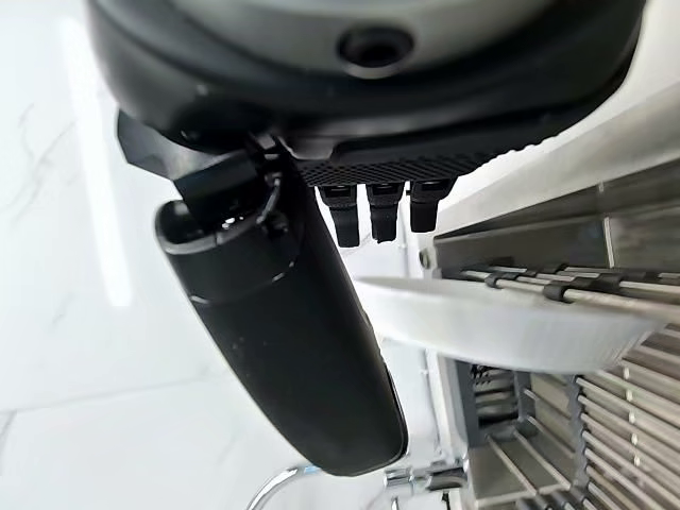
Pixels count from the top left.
Question: What depth would a depth sensor at the camera report for pixel <239, 361>?
Answer: About 3 in

Question: Which is at a greater distance from the camera, pixel <171, 423> or pixel <270, 372>?
Answer: Pixel <171, 423>

Question: How much distance separates the camera from pixel <656, 276>?
Answer: About 6 in

Question: Not the pixel distance, the real one: how far is pixel <656, 276> from pixel <171, 423>?
Answer: About 24 in

Question: Between pixel <239, 361> and pixel <482, 191>, how far is it?
Answer: About 9 in

Question: Would you say pixel <551, 339> or pixel <482, 191> is farther from the camera?
Answer: Pixel <482, 191>

